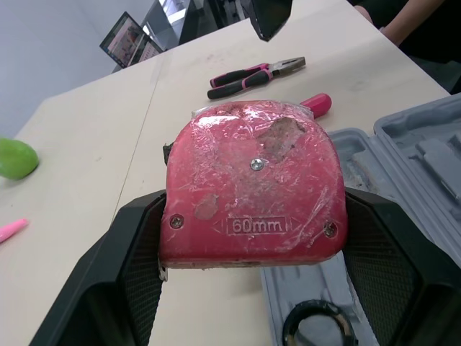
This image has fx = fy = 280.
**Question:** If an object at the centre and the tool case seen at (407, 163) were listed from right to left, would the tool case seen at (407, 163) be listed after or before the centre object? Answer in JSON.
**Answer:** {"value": "before"}

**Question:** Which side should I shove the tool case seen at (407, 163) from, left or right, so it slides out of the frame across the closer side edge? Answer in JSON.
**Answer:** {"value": "left"}

